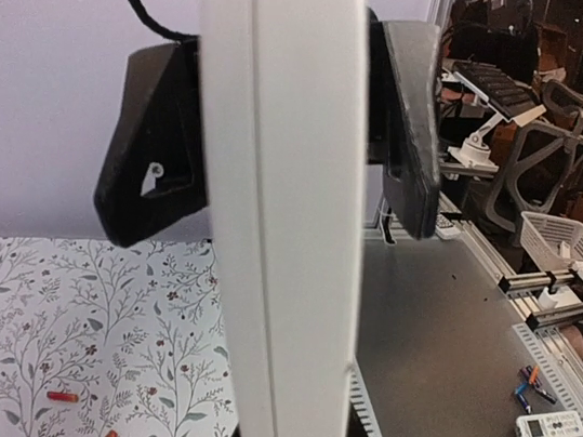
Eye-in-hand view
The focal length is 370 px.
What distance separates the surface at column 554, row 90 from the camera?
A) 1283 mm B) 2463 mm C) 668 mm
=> A)
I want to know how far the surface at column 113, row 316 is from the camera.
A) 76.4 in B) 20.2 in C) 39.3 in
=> B)
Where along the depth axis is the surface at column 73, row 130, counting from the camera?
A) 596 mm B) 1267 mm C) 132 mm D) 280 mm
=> A)
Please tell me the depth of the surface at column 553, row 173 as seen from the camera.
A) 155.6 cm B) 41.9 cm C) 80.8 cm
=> A)
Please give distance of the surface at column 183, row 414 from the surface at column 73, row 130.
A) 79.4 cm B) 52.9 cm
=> B)
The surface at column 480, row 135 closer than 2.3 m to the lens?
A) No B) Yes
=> B)
